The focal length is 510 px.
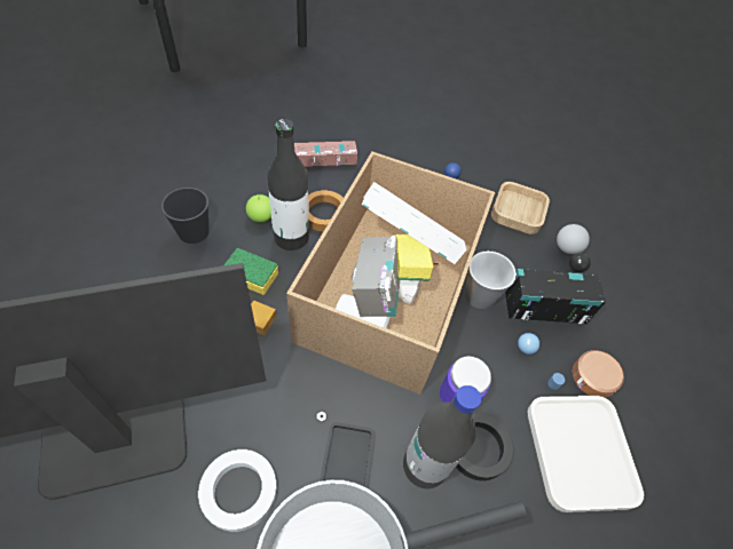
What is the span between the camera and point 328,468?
83.9 centimetres

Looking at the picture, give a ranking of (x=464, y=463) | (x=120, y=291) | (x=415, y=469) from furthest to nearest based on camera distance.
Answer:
(x=464, y=463) → (x=415, y=469) → (x=120, y=291)

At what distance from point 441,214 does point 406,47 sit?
2.474 feet

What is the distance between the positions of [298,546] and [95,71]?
1.311m

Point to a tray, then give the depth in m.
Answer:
(583, 454), 0.886 m

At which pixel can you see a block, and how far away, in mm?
(262, 317), 965 mm

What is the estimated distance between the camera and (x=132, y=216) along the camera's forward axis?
3.654 ft

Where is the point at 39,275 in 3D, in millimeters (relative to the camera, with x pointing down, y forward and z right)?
(1, 1011, -645)

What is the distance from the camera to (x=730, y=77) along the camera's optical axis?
1632mm

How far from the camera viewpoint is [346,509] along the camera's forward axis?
804 millimetres

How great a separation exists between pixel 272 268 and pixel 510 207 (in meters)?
0.583

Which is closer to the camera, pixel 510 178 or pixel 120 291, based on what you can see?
pixel 120 291

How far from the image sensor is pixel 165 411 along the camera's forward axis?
2.838 ft

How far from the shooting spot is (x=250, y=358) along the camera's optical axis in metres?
0.753

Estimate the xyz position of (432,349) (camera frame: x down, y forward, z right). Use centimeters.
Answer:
(11.6, 79.3, 10.2)

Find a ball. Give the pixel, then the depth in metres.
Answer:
(528,343), 0.967 metres

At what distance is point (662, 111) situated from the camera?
1.495 metres

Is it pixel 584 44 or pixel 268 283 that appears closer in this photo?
pixel 268 283

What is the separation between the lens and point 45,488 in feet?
2.566

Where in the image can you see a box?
(414, 223)

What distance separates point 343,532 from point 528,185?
89.7 cm
